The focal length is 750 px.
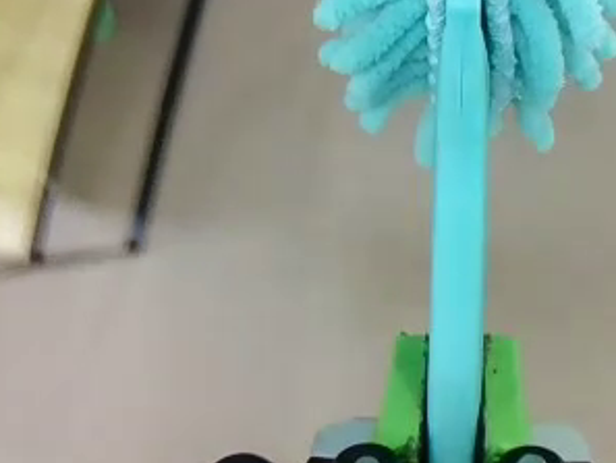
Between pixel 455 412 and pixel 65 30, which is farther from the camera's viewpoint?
pixel 65 30

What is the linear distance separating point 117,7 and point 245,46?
3.69 inches

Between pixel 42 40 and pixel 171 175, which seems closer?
pixel 42 40

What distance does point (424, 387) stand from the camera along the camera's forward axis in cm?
12.7

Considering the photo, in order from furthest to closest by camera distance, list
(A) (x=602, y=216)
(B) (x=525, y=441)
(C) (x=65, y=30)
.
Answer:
(A) (x=602, y=216) > (C) (x=65, y=30) > (B) (x=525, y=441)

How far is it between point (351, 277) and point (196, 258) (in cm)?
9.9

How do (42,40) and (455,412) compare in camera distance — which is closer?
(455,412)

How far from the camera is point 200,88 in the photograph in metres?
0.469

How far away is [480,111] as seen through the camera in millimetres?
122

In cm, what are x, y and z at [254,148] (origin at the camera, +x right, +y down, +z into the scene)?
(-3.4, -5.2, 46.8)

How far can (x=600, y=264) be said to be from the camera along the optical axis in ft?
1.479

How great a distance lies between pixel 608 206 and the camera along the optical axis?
1.471 feet

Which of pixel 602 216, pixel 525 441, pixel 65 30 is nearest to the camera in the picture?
pixel 525 441

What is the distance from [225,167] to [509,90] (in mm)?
347

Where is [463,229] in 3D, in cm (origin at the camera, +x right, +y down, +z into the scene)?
(2.6, 0.0, 12.3)

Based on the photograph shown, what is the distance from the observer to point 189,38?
0.466 m

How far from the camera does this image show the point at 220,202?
47.1cm

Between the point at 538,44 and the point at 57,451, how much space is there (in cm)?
46.3

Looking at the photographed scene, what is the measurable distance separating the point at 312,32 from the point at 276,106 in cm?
5.2

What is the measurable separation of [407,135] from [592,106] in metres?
0.121

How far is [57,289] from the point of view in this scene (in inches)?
19.07

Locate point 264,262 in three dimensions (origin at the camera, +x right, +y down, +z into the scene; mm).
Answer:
(-28, 20, 470)

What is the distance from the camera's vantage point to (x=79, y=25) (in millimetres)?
311
